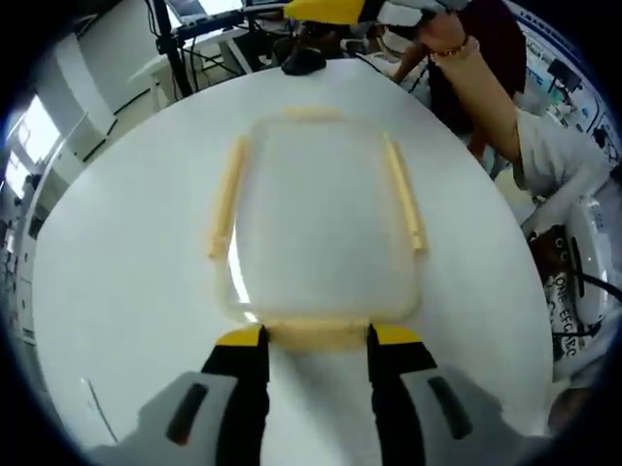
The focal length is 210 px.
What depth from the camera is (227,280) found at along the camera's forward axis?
0.134 m

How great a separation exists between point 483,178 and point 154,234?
35.2cm

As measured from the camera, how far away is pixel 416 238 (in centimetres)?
14.4

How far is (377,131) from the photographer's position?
0.643ft

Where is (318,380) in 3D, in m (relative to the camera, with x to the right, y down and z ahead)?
(0.001, 0.094, 0.106)

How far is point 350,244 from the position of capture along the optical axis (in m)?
0.144

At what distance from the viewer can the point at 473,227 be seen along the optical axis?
14.7 centimetres

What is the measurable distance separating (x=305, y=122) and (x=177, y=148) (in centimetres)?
16.3

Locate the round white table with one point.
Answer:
(126, 291)

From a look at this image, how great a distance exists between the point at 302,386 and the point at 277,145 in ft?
0.671

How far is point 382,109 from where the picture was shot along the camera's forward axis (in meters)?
0.217

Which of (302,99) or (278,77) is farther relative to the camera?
(278,77)

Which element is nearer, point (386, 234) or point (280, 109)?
point (386, 234)

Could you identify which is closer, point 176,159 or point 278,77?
point 176,159

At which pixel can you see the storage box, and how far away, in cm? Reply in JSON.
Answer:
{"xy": [321, 228], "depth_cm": 14.9}

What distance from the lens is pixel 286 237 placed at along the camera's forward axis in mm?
147

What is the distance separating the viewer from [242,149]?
7.39 inches

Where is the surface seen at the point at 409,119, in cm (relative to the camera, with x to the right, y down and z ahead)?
(11.7, -14.0, 20.9)

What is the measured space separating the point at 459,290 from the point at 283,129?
0.224 m
